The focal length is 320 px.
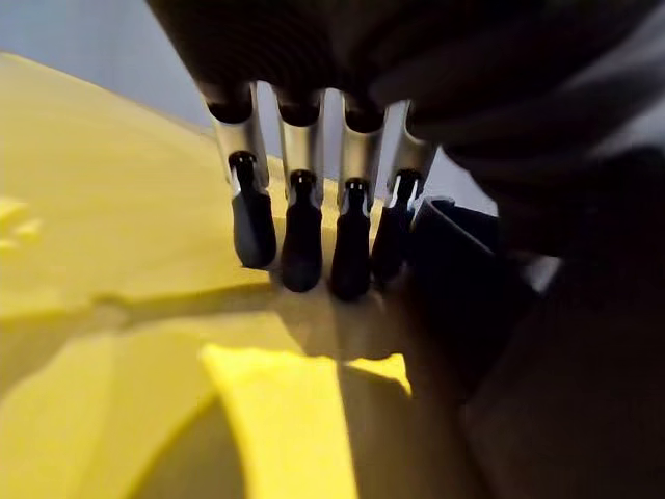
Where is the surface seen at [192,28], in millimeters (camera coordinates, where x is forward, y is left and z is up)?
(75, 34, 55)

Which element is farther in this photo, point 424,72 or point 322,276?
point 322,276

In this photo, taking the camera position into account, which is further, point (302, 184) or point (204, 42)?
point (302, 184)

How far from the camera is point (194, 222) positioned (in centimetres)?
13.0

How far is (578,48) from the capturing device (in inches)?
2.10

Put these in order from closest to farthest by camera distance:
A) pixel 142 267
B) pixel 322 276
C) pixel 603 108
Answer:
pixel 603 108
pixel 142 267
pixel 322 276

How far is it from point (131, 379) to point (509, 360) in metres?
0.087

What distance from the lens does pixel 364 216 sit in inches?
5.38

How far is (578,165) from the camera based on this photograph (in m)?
0.071

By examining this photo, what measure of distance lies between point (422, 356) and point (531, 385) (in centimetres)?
3.7

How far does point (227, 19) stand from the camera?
72mm

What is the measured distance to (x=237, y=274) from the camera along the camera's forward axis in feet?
0.371

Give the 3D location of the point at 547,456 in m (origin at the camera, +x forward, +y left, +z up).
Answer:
(0.066, -0.042, -0.038)

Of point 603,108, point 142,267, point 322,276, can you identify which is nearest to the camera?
point 603,108

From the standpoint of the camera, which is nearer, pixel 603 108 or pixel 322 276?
pixel 603 108

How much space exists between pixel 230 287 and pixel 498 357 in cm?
8.5

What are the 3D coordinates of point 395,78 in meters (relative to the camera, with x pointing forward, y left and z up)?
(0.076, -0.013, 0.044)

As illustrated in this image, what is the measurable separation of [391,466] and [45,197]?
135mm

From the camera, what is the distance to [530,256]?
0.108 meters

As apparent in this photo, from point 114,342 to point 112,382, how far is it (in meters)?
0.010

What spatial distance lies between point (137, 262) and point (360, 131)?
0.278 ft

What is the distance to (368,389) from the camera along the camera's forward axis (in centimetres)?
8.2

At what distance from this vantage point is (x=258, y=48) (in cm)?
7.9
